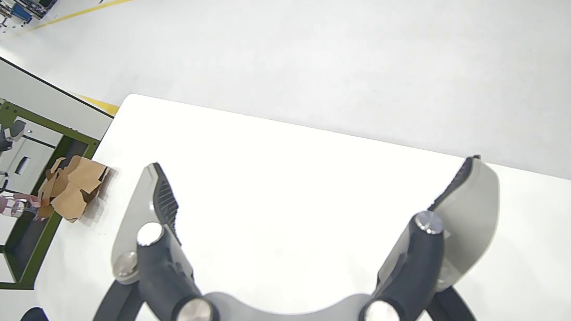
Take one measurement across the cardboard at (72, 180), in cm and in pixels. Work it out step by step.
Actual size ≈ 15.3 cm
Edges: (59, 214), (82, 157)
Size in the image = √((82 − 59)² + (214 − 157)²) = 61 px
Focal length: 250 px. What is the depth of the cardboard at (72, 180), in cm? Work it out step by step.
Distance from the camera = focal length × actual size / size in the image = 250 × 15.3 / 61 = 62.7 cm
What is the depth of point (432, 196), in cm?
30.4
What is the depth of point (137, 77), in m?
2.039
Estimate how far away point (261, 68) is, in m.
1.469
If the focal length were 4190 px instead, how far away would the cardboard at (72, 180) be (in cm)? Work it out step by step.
Distance from the camera = focal length × actual size / size in the image = 4190 × 15.3 / 61 = 1050.9 cm
